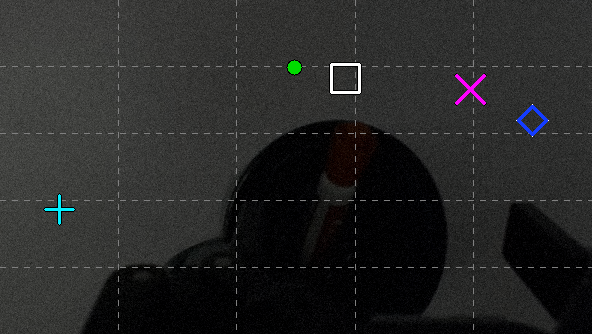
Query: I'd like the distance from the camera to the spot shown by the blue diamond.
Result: 32.5 centimetres
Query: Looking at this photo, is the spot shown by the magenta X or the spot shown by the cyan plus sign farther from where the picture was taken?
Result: The spot shown by the magenta X
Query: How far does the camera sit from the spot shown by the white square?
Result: 29.3 centimetres
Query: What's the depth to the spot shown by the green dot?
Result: 28.5 centimetres
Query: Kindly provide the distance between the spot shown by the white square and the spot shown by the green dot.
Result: 3.4 centimetres
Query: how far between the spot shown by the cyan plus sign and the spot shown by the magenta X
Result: 27.4 centimetres
